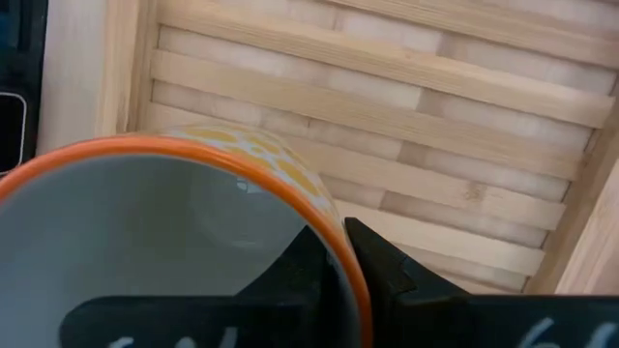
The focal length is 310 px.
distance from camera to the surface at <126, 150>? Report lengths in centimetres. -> 6.4 centimeters
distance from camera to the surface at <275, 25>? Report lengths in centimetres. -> 14.8 centimeters
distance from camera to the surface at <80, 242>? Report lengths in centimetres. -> 9.8 centimeters
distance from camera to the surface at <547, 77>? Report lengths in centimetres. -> 14.3 centimeters
